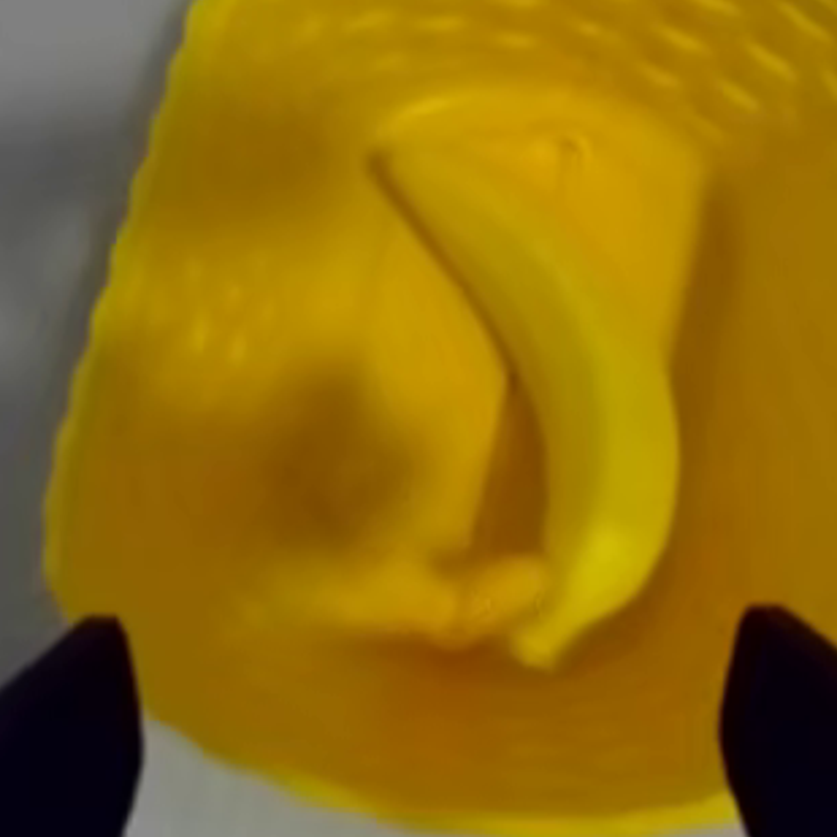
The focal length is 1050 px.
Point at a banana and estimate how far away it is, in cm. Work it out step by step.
Position in the image: (586, 364)
Endpoints: (500, 173), (595, 620)
Apparent size = √((595 − 500)² + (620 − 173)²) = 457 px
True size ≈ 14.1 cm
Distance from the camera = focal length × true size / apparent size = 1050 × 14.1 / 457 = 32.4 cm
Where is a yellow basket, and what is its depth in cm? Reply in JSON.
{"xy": [694, 82], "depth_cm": 30.0}
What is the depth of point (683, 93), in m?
0.31
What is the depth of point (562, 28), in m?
0.31
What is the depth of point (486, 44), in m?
0.32
